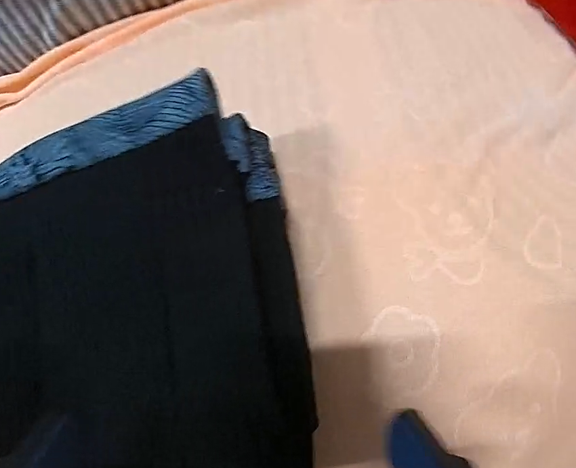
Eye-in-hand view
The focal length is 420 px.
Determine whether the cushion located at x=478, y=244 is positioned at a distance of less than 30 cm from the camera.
Yes

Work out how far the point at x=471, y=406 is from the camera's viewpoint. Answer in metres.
Around 0.202 m.

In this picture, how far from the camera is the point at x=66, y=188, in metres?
0.190 m or so.

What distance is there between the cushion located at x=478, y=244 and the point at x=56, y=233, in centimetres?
~23.1 cm

